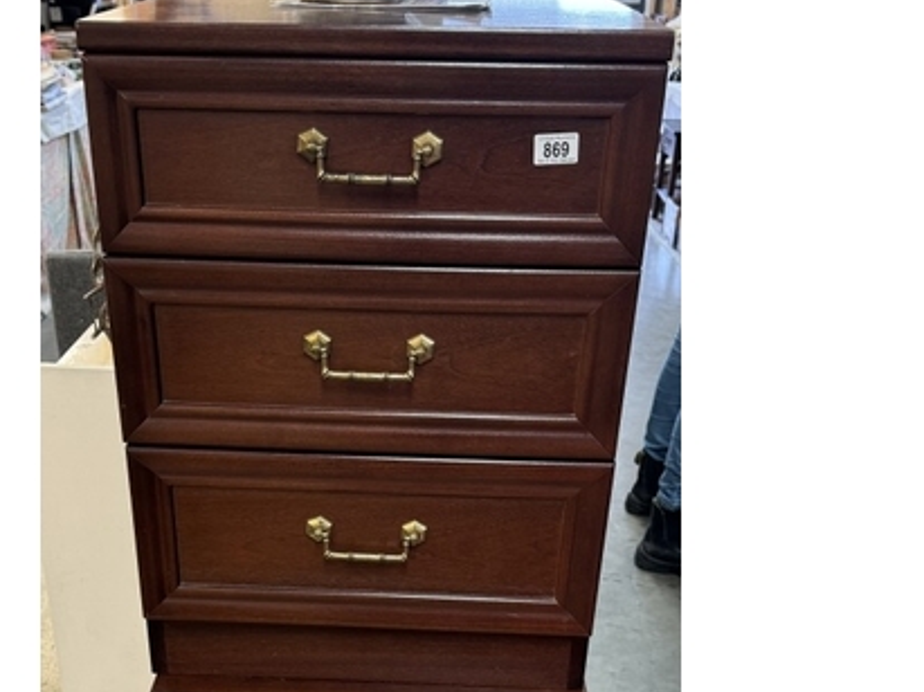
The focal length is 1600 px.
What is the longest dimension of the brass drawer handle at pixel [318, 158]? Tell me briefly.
Looks like 0.4 ft.
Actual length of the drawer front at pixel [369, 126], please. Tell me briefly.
About 1.6 ft.
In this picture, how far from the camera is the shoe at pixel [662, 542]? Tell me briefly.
It's about 9.4 ft away.
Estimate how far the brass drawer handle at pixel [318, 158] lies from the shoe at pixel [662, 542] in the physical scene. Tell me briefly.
About 5.3 ft apart.
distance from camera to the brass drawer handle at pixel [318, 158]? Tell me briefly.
Estimated at 4.6 ft.
